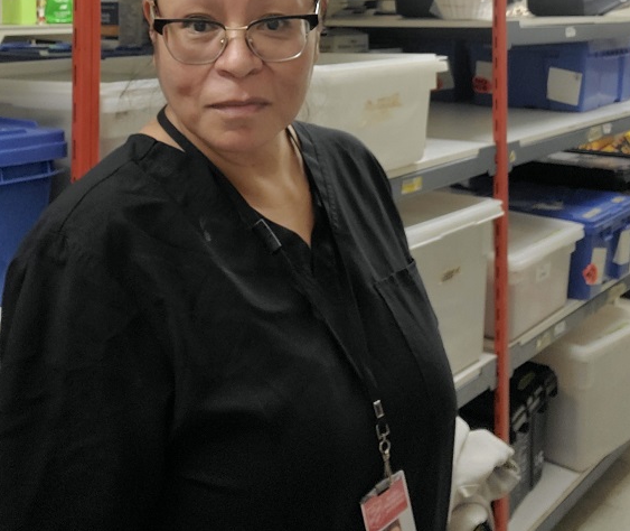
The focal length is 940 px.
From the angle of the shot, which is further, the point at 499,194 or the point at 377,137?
the point at 499,194

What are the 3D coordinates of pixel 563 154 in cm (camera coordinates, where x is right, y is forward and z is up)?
(94, 360, 42)

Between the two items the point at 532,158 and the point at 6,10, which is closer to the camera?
the point at 532,158

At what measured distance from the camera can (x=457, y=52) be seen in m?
3.27

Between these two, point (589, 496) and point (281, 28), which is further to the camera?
point (589, 496)

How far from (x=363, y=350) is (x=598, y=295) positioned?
6.97 ft

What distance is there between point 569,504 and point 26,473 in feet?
7.83

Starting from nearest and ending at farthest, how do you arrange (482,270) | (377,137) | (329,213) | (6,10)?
(329,213)
(377,137)
(482,270)
(6,10)

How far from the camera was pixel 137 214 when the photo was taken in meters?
0.98

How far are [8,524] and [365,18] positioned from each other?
7.71 ft

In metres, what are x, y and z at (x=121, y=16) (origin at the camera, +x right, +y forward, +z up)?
(-0.52, 2.50, 0.67)

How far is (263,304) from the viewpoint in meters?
1.02

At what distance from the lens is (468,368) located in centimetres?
245

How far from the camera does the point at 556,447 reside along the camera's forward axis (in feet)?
10.3

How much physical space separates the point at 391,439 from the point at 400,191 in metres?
1.05

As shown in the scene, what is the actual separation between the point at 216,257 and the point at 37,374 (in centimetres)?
22

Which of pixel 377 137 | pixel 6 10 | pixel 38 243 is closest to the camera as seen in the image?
pixel 38 243

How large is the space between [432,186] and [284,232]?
1.17 meters

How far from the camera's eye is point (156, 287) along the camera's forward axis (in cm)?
96

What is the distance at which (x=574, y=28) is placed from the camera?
2.71 meters

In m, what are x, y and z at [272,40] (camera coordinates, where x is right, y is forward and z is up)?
(-0.05, 1.03, 0.25)

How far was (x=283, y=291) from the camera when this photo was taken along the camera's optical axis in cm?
105

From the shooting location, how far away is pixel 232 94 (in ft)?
3.34
